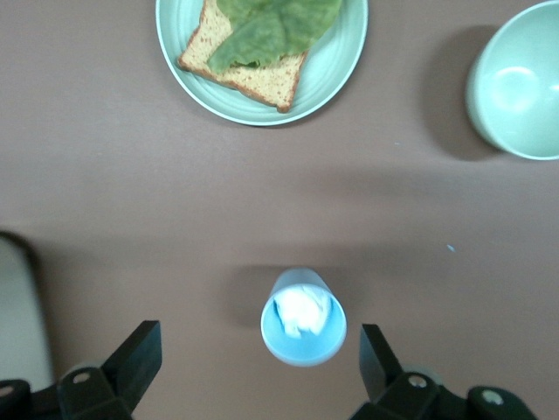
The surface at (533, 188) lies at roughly 0.37 meters from the camera.
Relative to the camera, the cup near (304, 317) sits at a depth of 0.34 meters.
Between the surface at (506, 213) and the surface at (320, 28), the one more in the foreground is the surface at (320, 28).
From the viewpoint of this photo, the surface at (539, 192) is 0.37 meters away.
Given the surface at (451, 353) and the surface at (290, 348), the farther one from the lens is the surface at (451, 353).
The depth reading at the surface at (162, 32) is 0.32 meters.
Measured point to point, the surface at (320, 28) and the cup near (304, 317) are 0.28 meters apart.
